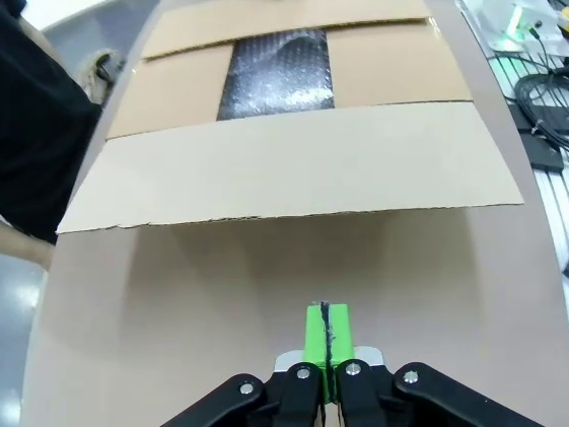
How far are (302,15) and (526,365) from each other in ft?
1.422

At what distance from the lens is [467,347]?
285 millimetres

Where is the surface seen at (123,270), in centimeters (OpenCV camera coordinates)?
(-18.6, 6.4, 39.2)

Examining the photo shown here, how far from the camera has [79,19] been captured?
3.065ft

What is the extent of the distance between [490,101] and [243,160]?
1.125 feet

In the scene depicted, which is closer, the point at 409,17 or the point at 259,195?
the point at 259,195

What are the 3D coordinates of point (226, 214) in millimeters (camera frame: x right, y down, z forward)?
(-37, 1, 234)

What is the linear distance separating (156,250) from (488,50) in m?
0.758

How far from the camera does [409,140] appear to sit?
25.9 centimetres

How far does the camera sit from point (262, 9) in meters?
0.405

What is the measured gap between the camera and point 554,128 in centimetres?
52.2

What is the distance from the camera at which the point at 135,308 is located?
1.201 ft

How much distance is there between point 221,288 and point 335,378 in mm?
263

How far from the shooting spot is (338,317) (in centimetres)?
13.2

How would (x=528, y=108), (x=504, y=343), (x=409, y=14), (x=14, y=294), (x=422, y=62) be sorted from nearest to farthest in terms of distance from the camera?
(x=504, y=343), (x=422, y=62), (x=409, y=14), (x=528, y=108), (x=14, y=294)

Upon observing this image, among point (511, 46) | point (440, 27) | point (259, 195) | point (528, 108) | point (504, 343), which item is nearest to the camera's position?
point (259, 195)

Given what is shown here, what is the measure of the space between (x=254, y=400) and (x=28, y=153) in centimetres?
66.9

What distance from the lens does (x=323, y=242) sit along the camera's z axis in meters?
0.363

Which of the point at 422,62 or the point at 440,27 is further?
the point at 440,27

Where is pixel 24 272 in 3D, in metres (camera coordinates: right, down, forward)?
(-1.347, 0.296, 1.555)

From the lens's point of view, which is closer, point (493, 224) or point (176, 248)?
point (493, 224)

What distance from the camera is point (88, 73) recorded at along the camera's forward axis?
4.419ft

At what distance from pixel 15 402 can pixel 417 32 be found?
1.977 m
